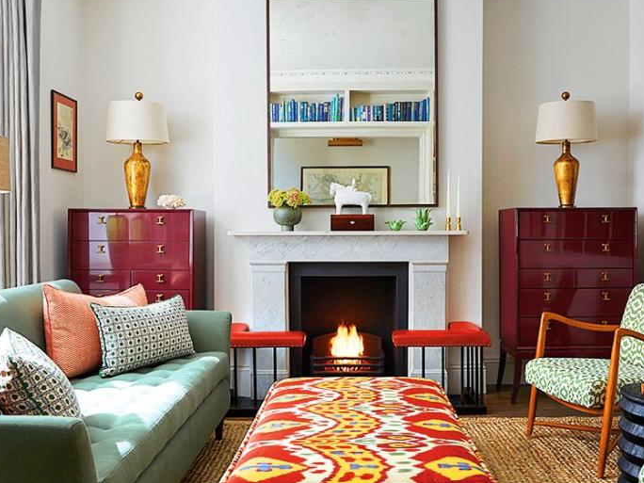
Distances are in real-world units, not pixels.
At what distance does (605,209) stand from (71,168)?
3.59 meters

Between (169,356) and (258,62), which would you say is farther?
(258,62)

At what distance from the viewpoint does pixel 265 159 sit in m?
4.59

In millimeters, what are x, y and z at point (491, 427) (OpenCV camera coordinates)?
(954, 1047, 3676)

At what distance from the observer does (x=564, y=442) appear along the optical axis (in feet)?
11.1

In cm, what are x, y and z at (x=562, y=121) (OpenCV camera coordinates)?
(157, -78, 426)

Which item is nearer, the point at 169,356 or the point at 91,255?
the point at 169,356

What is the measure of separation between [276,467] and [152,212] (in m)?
2.70

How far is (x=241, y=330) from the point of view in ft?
14.3

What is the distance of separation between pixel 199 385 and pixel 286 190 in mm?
1971

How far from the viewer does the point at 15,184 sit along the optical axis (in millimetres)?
3763

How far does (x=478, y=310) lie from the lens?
451cm

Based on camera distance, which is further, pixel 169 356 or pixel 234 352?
pixel 234 352

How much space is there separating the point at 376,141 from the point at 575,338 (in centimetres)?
186

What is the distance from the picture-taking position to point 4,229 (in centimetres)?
362

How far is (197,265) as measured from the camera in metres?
4.55

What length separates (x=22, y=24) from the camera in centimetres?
382

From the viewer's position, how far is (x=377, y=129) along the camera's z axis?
179 inches

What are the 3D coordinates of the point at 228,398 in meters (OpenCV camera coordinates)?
(-0.49, 0.82, 3.50)

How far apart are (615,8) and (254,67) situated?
8.73ft

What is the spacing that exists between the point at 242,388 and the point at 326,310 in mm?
811
